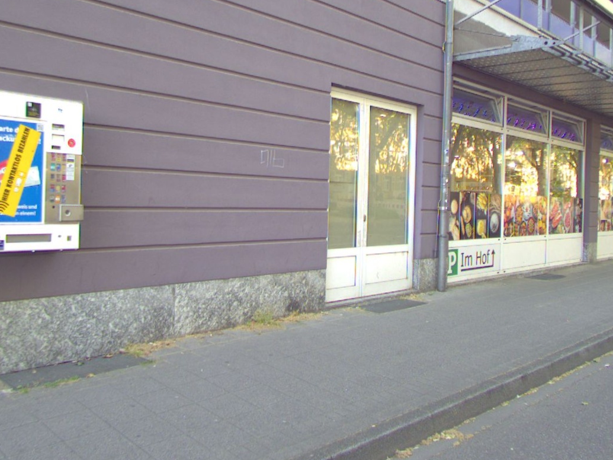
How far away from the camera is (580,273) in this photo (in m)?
10.9

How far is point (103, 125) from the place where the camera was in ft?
14.8

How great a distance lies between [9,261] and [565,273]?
9.67 m

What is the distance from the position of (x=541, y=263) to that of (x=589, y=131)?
11.5 ft

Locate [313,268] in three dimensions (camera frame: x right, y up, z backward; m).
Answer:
(0.07, -0.39, -6.44)

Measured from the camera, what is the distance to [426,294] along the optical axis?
25.7 ft

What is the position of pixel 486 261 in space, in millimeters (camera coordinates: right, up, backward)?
(2865, -474, -9715)

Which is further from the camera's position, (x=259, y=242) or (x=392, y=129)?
(x=392, y=129)

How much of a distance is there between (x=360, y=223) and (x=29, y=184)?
426cm

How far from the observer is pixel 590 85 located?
10.5m

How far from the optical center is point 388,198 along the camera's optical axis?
7.72 meters

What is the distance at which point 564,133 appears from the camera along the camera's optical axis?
14.4 meters

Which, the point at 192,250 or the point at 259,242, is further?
the point at 259,242

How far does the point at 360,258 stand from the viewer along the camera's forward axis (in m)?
7.26

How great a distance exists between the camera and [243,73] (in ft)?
18.2

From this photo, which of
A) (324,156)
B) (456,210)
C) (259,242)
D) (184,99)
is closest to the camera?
(184,99)

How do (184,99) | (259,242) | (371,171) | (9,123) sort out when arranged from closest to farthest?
(9,123) → (184,99) → (259,242) → (371,171)

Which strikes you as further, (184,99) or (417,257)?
(417,257)

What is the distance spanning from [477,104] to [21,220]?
8661 mm

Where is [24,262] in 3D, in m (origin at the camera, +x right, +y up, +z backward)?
(-2.03, -0.23, -4.10)

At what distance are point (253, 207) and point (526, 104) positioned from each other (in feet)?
24.1

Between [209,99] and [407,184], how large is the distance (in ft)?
11.8

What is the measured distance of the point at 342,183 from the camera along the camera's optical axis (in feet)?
23.0
